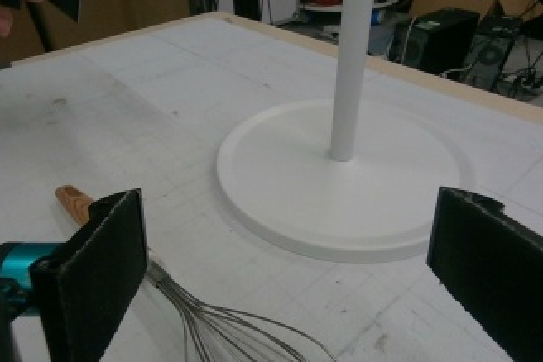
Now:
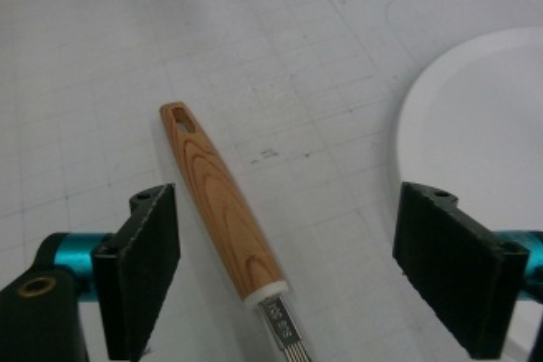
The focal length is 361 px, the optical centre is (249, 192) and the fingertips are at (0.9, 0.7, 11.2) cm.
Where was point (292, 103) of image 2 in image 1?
[151, 171]
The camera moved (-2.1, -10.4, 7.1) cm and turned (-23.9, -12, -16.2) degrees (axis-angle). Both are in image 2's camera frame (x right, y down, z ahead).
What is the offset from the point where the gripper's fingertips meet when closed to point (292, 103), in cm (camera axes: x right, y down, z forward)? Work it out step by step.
Match in image 1: (151, 171)
Lens distortion: small
Corrected for the turn = (151, 171) rotated by (23.9, 12, 16.2) degrees = (255, -8)
Shift in y = -8 − 103 = -111 px
Pixels from centre = -8 − 192 = -200 px
Depth = (focal length × move down − pixels from centre × move ahead) / shift = (361 × (-10.4) − (-200) × 7.1) / (-111) = (-3754.4 − (-1420)) / (-111) = -2334.4 / (-111) = 21.0 cm
Right of the camera = (x − centre x) × depth / focal length = (292 − 249) × 21.0 / 361 = 2.5 cm
Down from the camera = (y − centre y) × depth / focal length = (103 − 192) × 21.0 / 361 = -5.2 cm
From the fingertips = (right, down, depth) − fingertips = (2.5, -5.2, 21.0) − (0.9, 0.7, 11.2) = (1.6, -5.9, 9.8) cm
Would the fingertips close on that exact spot? no
